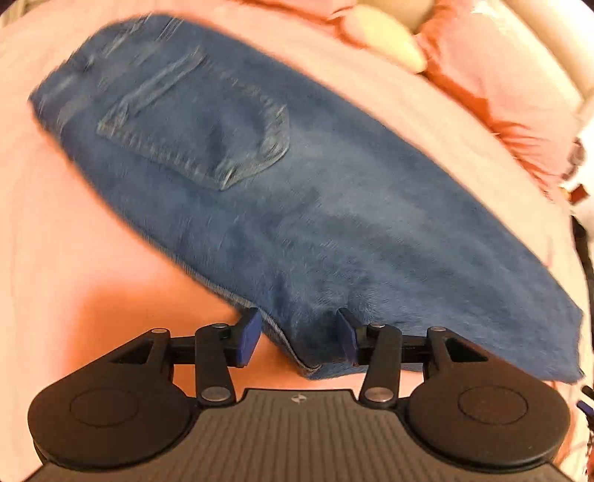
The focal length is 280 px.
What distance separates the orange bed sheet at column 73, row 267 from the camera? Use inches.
6in
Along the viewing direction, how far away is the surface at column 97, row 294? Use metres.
0.15m
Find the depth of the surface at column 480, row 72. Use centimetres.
52cm
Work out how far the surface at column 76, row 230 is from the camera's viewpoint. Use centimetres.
16cm
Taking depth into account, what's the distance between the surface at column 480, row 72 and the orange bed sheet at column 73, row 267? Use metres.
0.92m
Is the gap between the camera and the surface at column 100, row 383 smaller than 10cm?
Yes
